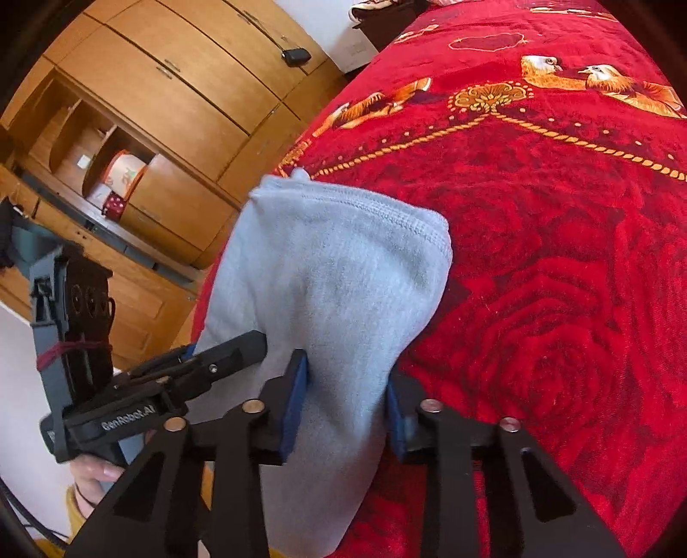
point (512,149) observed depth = 13 cm.
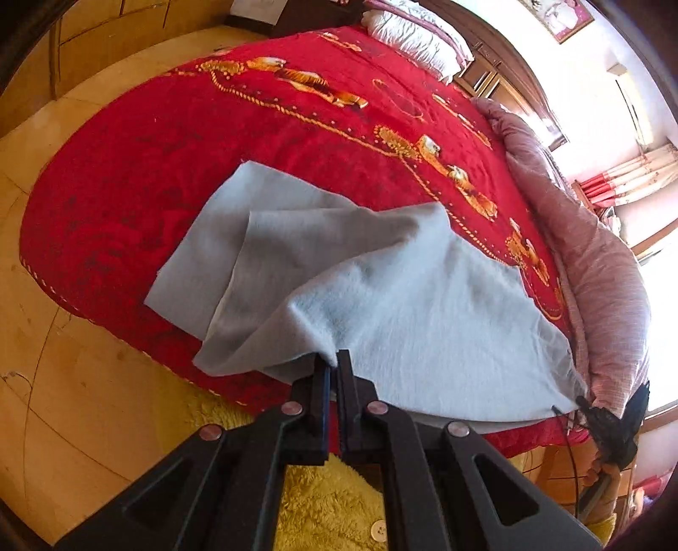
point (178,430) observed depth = 11 cm.
